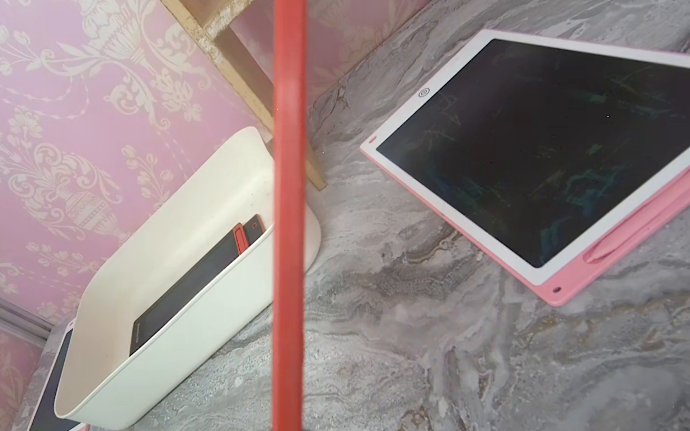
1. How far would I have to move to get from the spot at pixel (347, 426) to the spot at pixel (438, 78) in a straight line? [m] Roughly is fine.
0.37 metres
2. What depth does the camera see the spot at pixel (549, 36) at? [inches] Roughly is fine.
17 inches
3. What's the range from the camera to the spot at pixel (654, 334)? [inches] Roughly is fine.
9 inches
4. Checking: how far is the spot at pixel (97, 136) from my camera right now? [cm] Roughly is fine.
60 centimetres
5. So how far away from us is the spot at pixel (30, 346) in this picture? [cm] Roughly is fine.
73 centimetres
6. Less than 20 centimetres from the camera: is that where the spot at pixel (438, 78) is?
No
